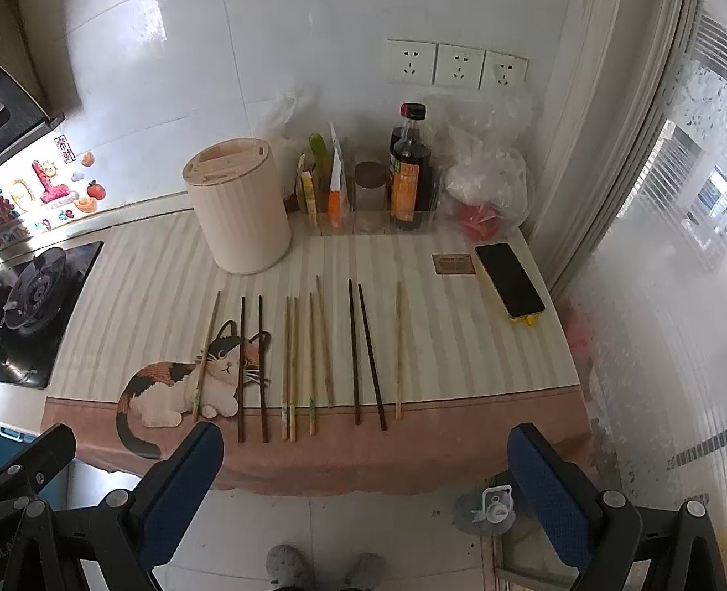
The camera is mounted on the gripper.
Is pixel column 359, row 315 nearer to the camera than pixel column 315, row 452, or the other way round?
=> pixel column 315, row 452
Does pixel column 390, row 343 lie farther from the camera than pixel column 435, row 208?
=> no
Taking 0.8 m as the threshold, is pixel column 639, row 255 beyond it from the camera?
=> no
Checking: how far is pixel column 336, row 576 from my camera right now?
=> around 0.896 m
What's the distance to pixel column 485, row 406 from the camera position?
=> around 0.475 m
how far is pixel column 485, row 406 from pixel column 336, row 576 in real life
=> around 0.965 m
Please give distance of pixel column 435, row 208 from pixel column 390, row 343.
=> around 0.295 m
